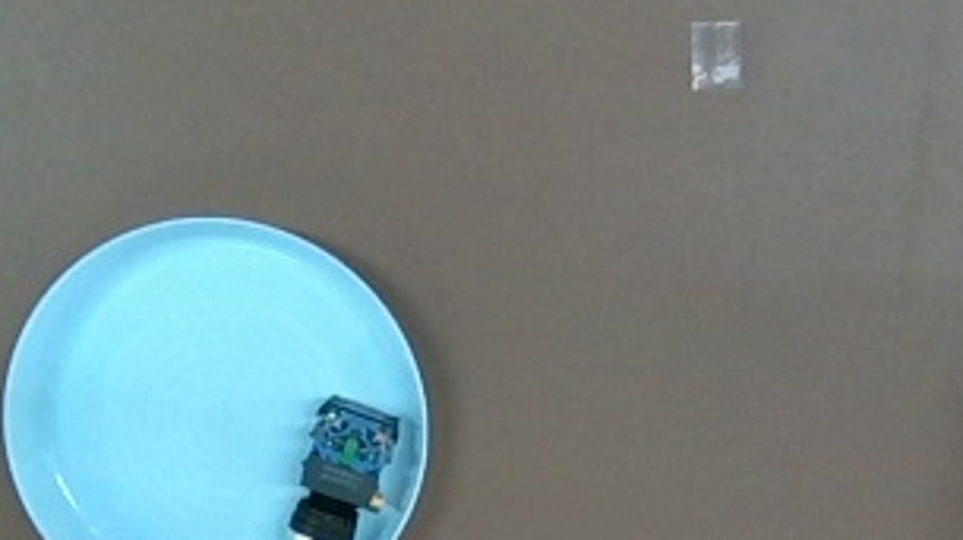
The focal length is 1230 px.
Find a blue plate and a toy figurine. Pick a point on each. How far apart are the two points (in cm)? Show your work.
Blue plate: pixel (178, 358), depth ≈ 54.8 cm
Toy figurine: pixel (352, 437), depth ≈ 53.2 cm
Offset across the image ≈ 8.8 cm
Depth offset = 54.8 − 53.2 = 1.6 cm
Distance = √(offset across the image² + depth offset²) = √(8.8² + 1.6²) = 8.9 cm
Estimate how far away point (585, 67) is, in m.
0.535
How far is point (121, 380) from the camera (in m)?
0.548
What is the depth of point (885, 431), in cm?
57.0
